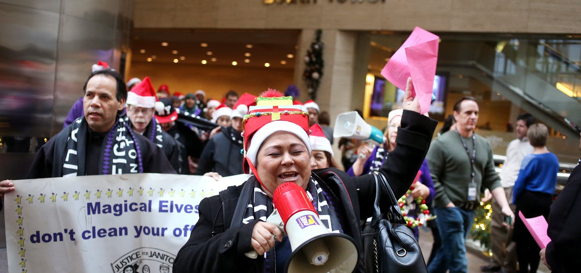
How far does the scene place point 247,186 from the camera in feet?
7.79

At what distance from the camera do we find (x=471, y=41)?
1227cm

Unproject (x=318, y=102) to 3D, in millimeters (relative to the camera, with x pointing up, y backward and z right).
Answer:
(855, -13508, 720)

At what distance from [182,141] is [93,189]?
3.94 m

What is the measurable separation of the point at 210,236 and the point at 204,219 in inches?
3.5

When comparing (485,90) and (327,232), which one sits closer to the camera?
(327,232)

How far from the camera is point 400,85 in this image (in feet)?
8.90

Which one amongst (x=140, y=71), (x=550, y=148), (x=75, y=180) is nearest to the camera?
(x=75, y=180)

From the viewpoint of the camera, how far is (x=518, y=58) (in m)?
11.7

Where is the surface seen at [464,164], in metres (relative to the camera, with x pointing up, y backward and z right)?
(-0.29, -5.60, 1.83)

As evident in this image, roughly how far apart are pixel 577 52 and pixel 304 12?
6.32m

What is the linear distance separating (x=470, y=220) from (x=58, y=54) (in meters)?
4.79

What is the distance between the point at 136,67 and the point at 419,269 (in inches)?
1026

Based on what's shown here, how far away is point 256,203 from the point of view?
2.29 meters

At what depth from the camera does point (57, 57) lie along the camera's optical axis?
5688 millimetres

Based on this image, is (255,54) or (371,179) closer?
(371,179)

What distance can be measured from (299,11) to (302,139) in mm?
11796

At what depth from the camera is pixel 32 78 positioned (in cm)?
543

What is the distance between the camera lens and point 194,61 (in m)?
23.8

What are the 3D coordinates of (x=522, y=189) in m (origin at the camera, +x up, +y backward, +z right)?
(-0.63, -6.39, 2.78)

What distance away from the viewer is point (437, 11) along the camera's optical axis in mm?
12102

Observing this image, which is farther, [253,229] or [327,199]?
[327,199]

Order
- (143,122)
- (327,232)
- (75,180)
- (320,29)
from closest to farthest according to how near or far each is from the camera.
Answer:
(327,232) < (75,180) < (143,122) < (320,29)
